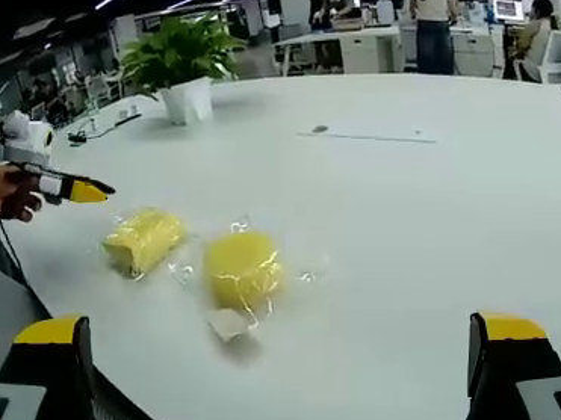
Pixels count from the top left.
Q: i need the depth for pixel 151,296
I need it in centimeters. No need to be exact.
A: The depth is 33 cm.
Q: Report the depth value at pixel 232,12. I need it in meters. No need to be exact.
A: About 5.46 m.
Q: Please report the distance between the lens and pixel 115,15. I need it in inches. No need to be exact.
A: About 201 in from the camera.
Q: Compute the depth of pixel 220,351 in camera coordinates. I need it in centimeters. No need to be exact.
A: 26 cm, roughly.
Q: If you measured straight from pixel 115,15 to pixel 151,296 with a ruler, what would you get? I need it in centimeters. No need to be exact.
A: Best guess: 710 cm.
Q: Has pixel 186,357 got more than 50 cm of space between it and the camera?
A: No.
